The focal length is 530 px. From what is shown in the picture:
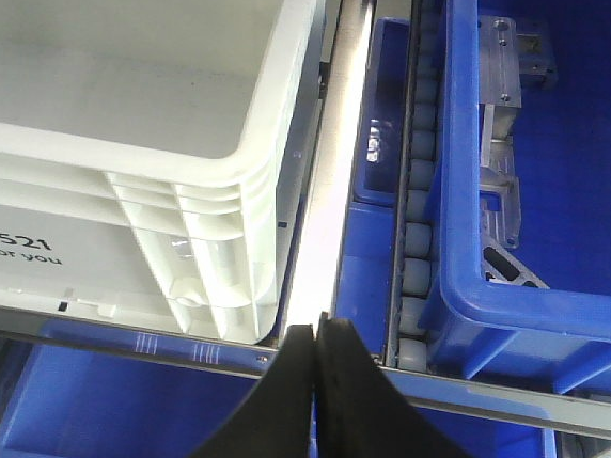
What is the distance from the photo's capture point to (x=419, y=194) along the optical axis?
481 mm

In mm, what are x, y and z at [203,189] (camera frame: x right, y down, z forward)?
(-42, -16, 222)

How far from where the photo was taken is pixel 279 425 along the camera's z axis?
80 millimetres

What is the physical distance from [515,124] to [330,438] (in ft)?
1.684

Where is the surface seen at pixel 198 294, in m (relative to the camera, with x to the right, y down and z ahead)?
(-0.064, 0.039, 0.319)

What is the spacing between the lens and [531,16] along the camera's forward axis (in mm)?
627

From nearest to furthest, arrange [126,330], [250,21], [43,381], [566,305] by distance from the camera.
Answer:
[566,305] → [126,330] → [250,21] → [43,381]

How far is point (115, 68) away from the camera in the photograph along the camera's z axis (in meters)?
0.539

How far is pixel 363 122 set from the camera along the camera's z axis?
540 millimetres

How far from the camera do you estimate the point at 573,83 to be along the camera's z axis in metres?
0.572

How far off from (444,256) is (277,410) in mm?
204

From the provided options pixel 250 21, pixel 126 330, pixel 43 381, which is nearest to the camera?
pixel 126 330

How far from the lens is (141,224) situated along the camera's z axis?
25.0 centimetres

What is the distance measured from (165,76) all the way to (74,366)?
51.7 cm

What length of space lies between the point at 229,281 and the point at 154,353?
0.133 m

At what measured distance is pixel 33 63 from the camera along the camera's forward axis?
1.768 feet

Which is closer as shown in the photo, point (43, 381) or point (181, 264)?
point (181, 264)

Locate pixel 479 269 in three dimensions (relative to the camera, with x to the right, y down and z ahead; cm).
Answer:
(8.8, 2.1, 26.7)

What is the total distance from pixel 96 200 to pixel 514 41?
1.489ft

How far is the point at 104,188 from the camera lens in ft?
0.758

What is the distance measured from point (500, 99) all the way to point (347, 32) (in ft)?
0.627

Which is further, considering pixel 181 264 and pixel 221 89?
pixel 221 89

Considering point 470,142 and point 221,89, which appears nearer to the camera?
point 470,142
